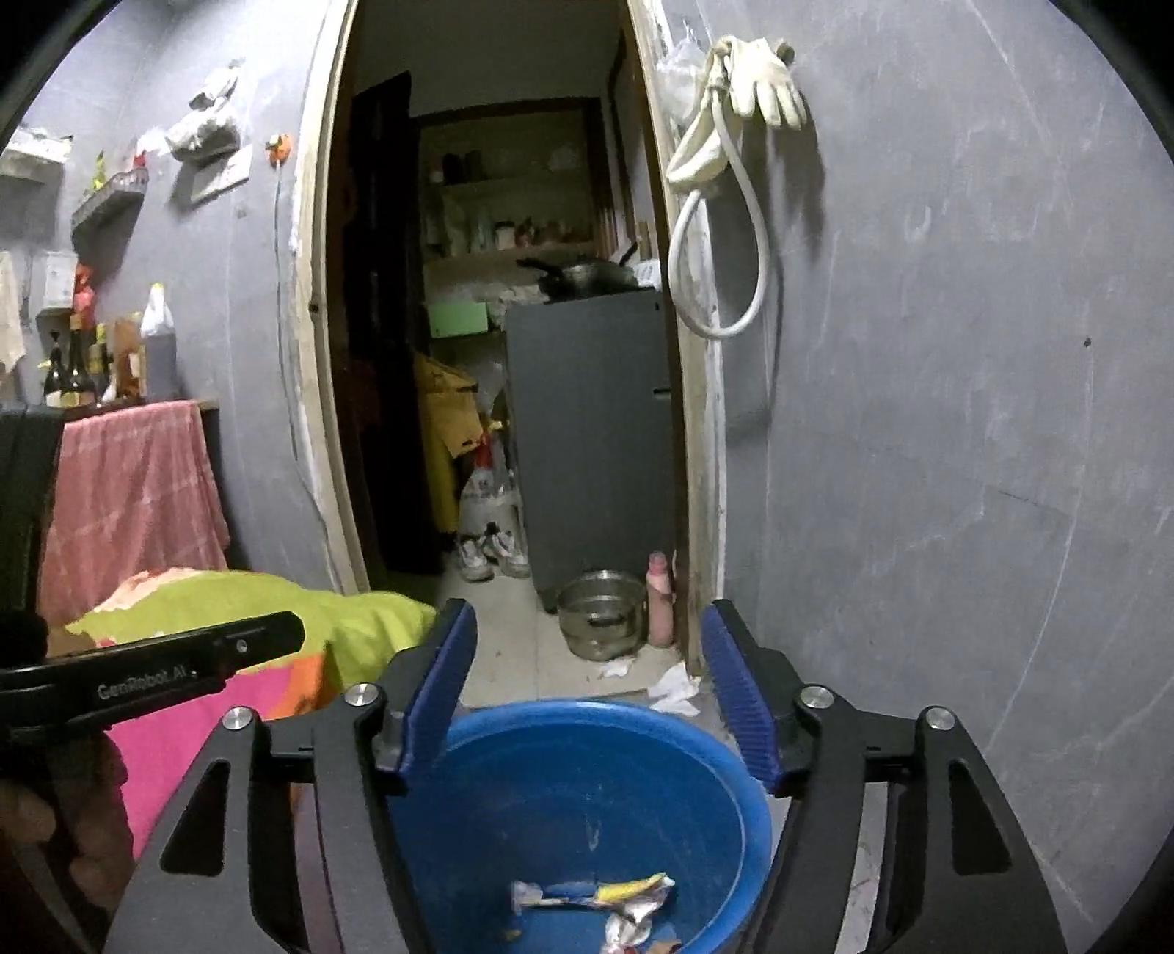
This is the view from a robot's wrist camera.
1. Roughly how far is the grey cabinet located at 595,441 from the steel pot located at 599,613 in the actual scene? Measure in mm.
421 millimetres
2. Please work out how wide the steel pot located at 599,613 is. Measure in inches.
8.3 inches
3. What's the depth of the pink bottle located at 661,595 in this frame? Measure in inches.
39.9 inches
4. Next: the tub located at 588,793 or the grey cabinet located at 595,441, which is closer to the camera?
the tub
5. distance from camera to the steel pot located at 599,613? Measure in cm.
102.6 centimetres
